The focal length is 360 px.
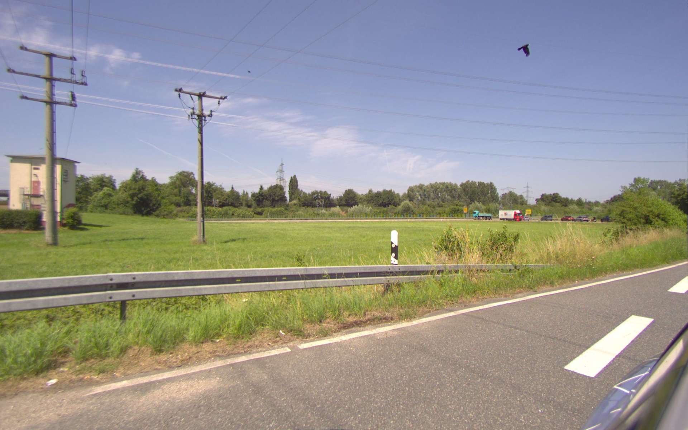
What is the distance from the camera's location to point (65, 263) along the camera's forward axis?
19583mm

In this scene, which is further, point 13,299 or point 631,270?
point 13,299

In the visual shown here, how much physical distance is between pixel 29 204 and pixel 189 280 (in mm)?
56598

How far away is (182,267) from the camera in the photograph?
18773 mm

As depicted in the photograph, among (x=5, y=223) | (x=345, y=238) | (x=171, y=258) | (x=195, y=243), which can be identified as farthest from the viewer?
(x=5, y=223)

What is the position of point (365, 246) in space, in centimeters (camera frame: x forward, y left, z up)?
(2913, -216, -280)

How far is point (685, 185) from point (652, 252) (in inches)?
3153

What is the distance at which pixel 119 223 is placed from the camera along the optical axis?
2901 inches

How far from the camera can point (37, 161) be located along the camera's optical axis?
2125 inches

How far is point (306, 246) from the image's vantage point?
27.9m

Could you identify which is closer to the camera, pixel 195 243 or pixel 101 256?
pixel 101 256

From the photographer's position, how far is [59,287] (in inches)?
537

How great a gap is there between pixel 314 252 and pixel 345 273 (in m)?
7.96

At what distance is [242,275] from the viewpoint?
1641 centimetres

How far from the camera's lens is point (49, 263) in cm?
1981

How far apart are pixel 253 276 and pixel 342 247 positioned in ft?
41.2

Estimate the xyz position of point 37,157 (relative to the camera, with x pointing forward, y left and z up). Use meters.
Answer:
(53.60, 45.50, 7.76)

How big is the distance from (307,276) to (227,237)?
86.5 feet

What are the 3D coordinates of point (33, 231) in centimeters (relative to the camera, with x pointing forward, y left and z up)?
(5032, 4328, -281)

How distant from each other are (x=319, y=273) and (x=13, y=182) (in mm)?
59964

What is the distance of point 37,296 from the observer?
12269 mm

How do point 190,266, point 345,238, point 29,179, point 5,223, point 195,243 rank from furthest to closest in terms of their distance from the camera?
point 29,179 > point 5,223 > point 345,238 > point 195,243 > point 190,266

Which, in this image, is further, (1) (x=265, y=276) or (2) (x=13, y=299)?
(1) (x=265, y=276)
